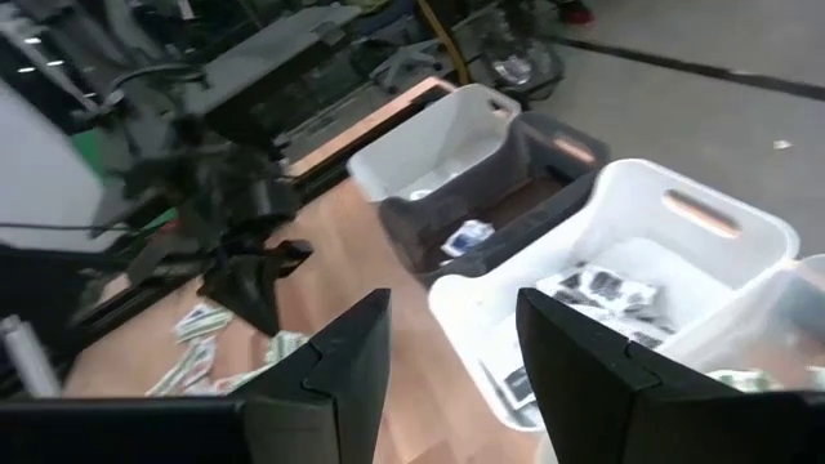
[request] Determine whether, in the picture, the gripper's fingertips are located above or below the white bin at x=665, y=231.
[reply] below
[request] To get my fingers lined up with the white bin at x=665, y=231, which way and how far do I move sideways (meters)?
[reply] 0.182 right
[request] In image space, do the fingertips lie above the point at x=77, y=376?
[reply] yes
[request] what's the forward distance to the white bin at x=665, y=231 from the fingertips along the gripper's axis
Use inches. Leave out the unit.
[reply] 8.2
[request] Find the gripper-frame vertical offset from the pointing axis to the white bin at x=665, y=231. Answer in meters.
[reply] 0.059 down
